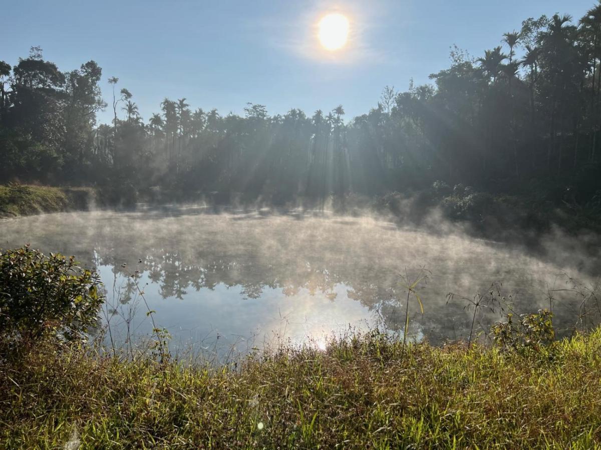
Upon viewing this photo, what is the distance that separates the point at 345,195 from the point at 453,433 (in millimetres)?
39794

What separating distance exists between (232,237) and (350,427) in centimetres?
1598

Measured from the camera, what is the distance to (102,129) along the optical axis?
6084 cm

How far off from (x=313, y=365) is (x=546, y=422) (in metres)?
2.21

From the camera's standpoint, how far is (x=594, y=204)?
20.0m

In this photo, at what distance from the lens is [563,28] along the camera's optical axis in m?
27.4

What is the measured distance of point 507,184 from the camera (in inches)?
1211

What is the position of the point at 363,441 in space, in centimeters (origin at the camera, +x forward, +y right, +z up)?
(277, 46, -157)

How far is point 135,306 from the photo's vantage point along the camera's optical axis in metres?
8.04

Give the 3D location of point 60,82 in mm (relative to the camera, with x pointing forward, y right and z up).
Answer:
(43438, -27365, 16236)

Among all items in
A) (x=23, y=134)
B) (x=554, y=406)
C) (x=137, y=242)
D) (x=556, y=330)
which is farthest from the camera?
(x=23, y=134)

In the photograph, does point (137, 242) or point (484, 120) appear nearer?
point (137, 242)

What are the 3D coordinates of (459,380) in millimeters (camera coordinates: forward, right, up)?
(3838, 1601, -1566)

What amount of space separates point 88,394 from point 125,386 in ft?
0.98

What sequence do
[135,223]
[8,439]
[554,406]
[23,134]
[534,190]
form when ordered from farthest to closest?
[23,134] > [534,190] > [135,223] > [554,406] > [8,439]

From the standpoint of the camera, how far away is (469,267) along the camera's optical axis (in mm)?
13273

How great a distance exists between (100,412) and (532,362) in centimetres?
463

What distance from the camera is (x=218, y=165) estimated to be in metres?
54.2

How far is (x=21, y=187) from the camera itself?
24703mm

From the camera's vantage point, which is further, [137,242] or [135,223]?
[135,223]

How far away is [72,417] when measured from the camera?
3037mm

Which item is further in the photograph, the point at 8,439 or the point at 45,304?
the point at 45,304

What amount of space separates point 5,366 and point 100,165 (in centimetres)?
4610
